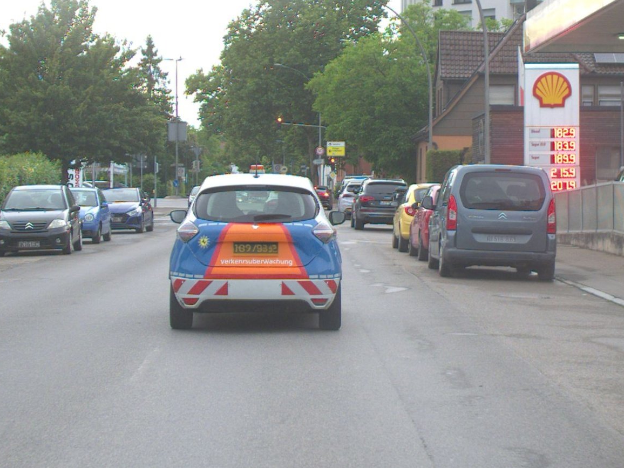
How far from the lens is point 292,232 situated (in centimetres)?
1755

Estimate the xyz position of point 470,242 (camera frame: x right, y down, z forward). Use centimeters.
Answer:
(242, 12, 2819)

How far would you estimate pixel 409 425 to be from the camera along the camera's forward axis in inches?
453

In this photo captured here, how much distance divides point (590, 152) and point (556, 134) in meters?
1.20

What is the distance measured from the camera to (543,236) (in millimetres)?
28244

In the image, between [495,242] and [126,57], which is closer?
[495,242]

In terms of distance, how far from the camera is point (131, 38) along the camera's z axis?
234ft

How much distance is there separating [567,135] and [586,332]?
38.9 meters

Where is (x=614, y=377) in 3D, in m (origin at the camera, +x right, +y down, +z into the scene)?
(2.39, 1.13, 14.72)

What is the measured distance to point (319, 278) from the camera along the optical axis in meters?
17.4

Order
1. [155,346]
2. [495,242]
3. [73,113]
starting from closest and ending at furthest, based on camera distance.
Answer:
[155,346], [495,242], [73,113]

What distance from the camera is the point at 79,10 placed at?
72.6 metres

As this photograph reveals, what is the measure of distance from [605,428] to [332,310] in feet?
20.2

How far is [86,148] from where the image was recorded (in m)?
70.2

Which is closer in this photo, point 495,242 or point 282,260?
point 282,260

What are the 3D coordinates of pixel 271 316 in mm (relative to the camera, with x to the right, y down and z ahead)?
(-384, 772, 17508)

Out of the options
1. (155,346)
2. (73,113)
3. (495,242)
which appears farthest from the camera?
(73,113)

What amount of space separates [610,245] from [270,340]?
2231 cm

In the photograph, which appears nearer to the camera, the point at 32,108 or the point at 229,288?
the point at 229,288

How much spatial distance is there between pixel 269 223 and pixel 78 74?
54995mm

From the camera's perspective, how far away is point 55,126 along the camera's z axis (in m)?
69.7

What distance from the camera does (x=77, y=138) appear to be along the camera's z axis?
70539 mm

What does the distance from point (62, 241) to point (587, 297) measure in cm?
1679
